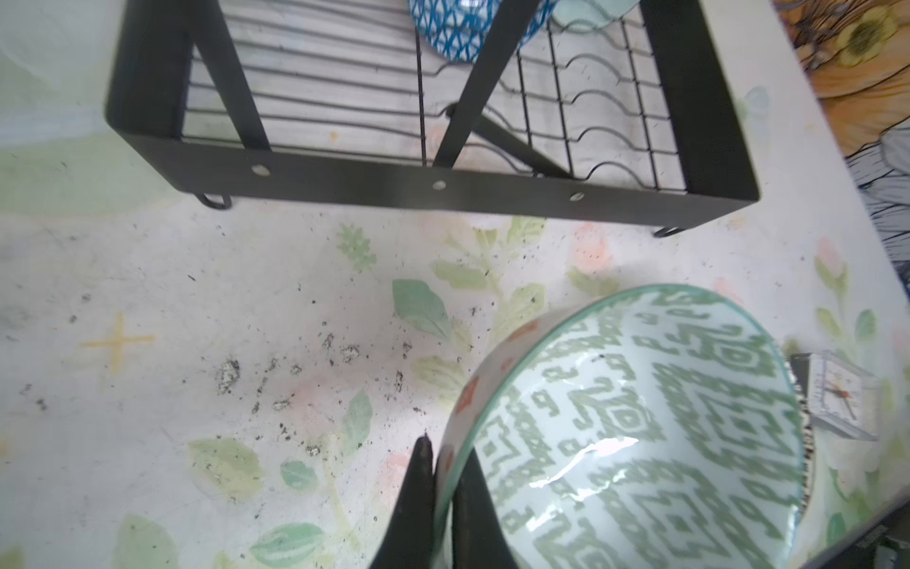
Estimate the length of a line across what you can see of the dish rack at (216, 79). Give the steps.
Actual span ≈ 41.8 cm
Edges: (106, 118), (736, 118)
Span in pixels = 736 − 106 = 630 px
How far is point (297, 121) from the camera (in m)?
0.233
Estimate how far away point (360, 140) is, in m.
0.243
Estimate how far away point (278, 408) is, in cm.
19.2
